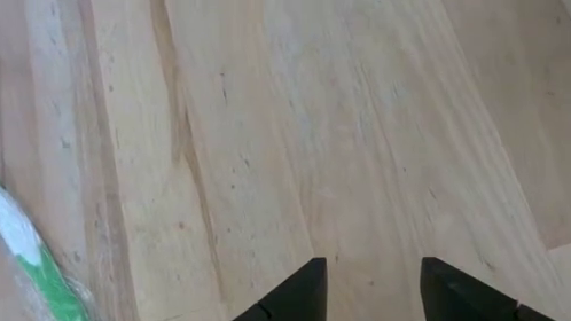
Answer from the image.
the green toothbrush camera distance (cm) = 19.1
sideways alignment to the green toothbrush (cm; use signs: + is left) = 17.5
